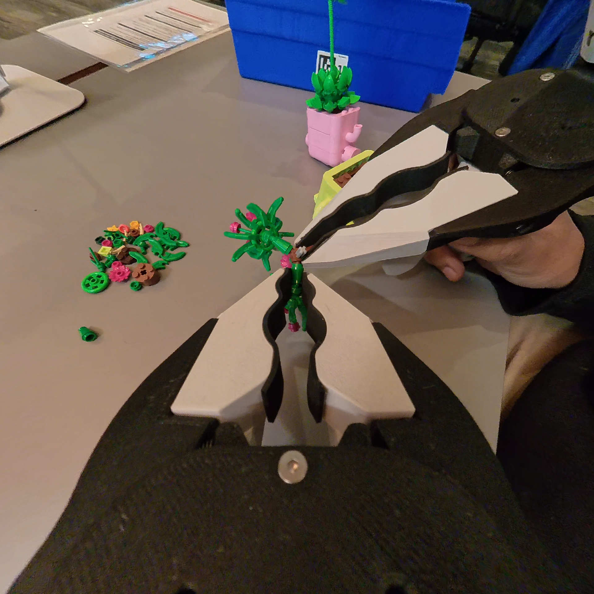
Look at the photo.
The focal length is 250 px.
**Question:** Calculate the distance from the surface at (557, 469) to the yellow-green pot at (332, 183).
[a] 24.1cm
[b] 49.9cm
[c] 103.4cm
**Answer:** [a] 24.1cm

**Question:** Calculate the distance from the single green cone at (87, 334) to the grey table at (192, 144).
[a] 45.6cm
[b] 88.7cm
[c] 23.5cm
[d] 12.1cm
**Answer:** [c] 23.5cm

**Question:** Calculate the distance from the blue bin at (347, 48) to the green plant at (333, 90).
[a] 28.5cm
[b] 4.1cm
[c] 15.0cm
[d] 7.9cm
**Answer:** [c] 15.0cm

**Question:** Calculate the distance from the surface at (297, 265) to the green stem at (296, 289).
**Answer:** 1.7cm

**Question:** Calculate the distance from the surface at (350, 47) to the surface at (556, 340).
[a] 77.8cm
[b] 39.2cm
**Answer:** [b] 39.2cm

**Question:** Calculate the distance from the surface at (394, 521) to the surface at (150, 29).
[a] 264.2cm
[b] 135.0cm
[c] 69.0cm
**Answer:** [c] 69.0cm

